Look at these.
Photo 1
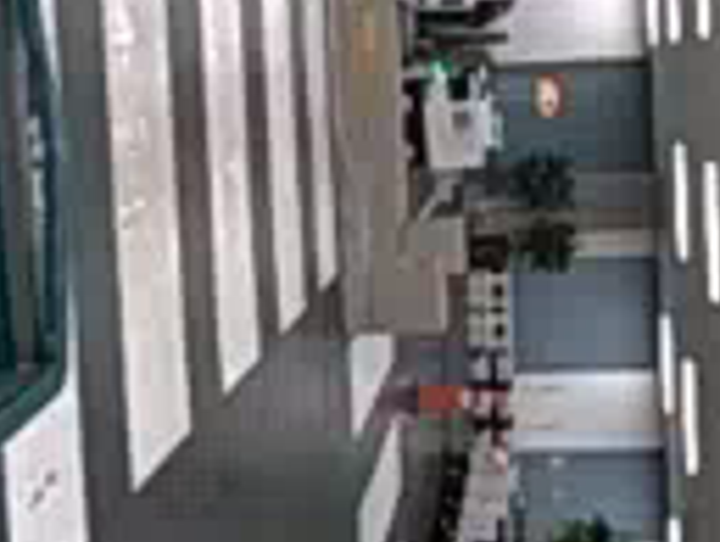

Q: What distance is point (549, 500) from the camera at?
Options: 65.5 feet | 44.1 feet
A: 44.1 feet
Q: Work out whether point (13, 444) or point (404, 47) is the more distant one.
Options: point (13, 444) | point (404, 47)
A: point (404, 47)
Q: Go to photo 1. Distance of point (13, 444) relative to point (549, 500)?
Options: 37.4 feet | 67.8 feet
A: 37.4 feet
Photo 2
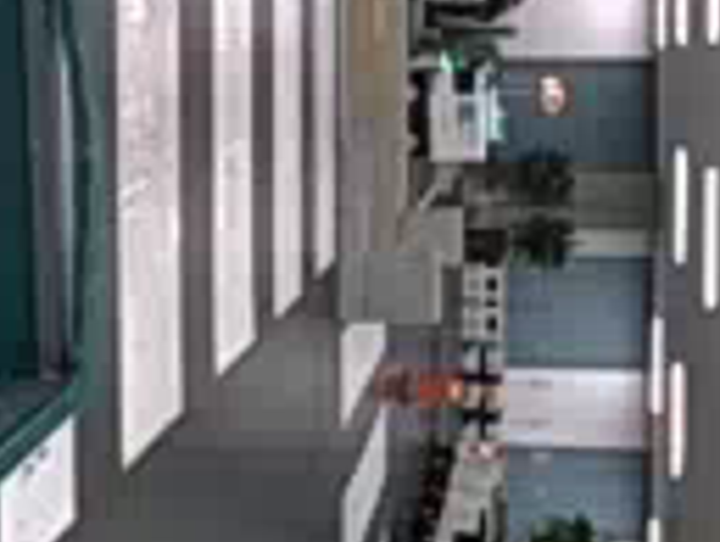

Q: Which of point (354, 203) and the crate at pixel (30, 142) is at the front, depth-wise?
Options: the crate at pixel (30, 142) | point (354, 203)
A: the crate at pixel (30, 142)
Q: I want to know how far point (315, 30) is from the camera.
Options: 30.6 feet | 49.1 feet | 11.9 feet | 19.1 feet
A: 19.1 feet
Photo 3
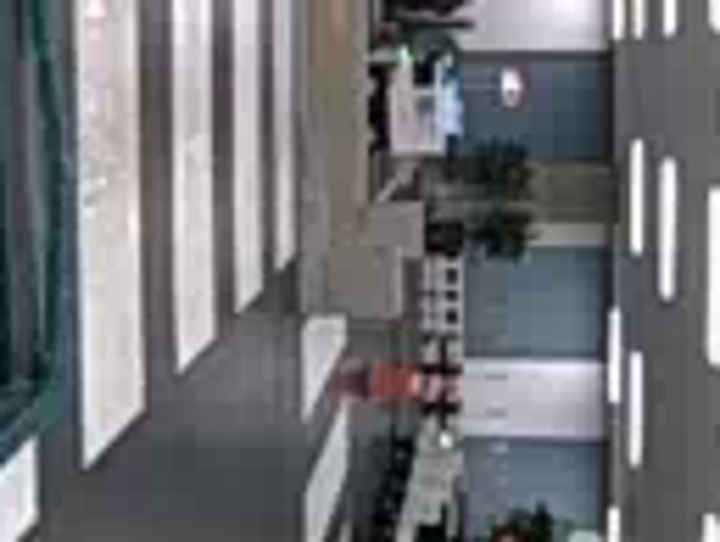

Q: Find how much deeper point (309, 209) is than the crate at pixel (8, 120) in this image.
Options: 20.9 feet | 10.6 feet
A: 20.9 feet
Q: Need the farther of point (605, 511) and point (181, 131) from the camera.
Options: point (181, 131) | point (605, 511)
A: point (605, 511)
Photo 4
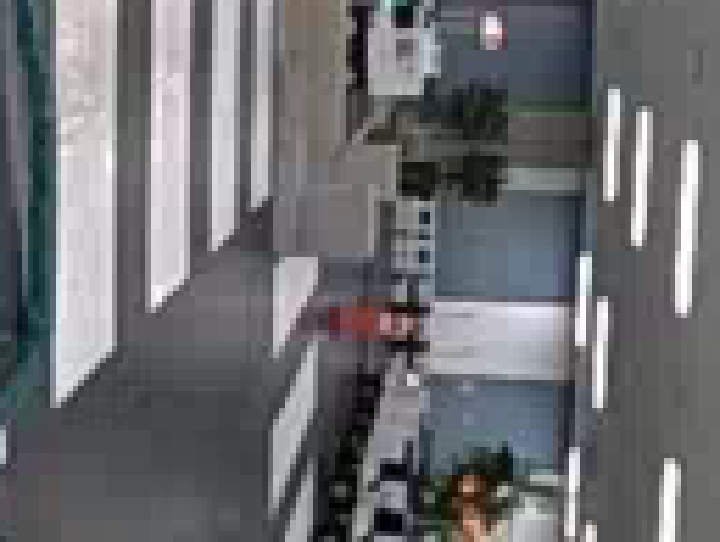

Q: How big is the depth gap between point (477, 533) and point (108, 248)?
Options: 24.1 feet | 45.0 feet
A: 24.1 feet
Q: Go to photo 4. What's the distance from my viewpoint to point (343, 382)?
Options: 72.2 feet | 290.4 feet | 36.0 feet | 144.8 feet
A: 36.0 feet
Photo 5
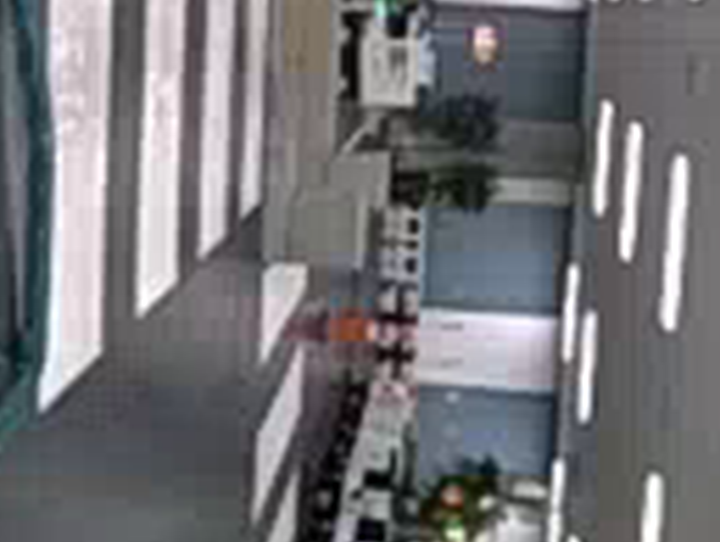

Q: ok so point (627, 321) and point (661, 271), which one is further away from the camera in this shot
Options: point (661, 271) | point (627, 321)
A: point (627, 321)
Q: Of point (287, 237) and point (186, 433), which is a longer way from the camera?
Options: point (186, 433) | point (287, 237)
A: point (287, 237)
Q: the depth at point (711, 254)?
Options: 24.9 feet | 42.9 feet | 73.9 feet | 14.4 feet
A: 24.9 feet
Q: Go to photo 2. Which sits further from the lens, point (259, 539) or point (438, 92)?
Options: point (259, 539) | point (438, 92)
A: point (438, 92)
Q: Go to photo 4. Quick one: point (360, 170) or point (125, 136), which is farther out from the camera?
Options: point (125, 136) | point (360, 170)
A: point (360, 170)
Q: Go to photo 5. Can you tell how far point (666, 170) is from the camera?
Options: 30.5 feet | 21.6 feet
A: 30.5 feet
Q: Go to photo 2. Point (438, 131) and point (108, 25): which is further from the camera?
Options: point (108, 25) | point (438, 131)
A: point (438, 131)
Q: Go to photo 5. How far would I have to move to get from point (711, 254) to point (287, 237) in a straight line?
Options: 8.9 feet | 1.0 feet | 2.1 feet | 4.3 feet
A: 8.9 feet
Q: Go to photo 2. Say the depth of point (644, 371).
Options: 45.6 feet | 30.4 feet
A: 45.6 feet
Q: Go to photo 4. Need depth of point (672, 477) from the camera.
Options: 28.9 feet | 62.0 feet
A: 28.9 feet
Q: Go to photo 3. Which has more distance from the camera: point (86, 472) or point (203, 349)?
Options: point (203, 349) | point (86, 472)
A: point (203, 349)
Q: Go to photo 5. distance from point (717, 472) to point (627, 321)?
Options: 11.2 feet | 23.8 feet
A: 11.2 feet
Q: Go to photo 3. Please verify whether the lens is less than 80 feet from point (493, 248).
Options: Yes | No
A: Yes
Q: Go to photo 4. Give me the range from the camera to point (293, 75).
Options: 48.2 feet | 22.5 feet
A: 22.5 feet
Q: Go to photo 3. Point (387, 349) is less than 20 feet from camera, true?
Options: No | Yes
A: No
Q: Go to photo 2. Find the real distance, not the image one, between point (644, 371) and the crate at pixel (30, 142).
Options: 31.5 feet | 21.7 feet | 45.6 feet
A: 45.6 feet
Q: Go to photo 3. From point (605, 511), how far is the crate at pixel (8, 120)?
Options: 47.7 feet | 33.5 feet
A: 47.7 feet
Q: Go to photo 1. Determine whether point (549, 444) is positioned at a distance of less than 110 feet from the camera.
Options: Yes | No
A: Yes
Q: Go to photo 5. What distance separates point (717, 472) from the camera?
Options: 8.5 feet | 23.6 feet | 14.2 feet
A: 23.6 feet
